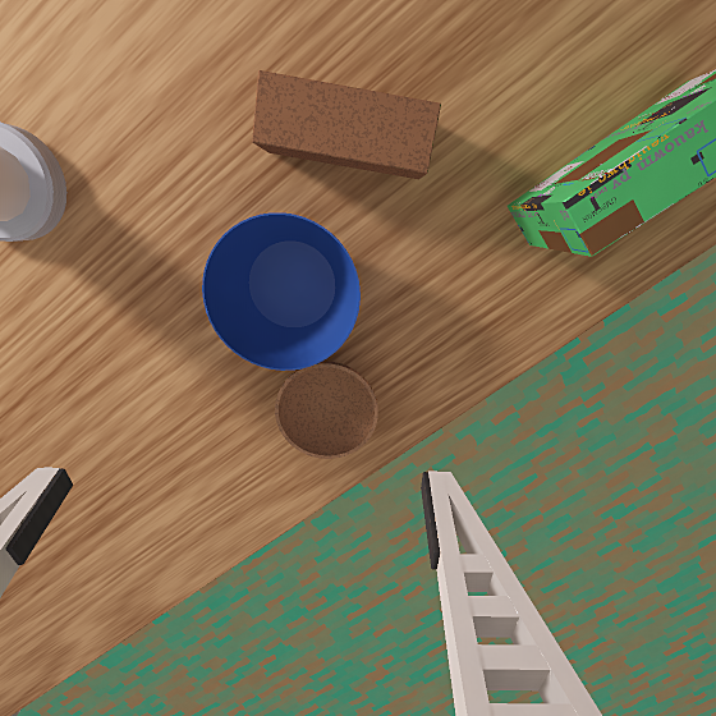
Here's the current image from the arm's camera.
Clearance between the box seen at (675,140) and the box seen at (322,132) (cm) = 7 centimetres
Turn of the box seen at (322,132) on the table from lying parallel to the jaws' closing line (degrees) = 9 deg
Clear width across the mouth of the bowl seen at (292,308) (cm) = 11 centimetres
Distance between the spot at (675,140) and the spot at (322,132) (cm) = 21 centimetres
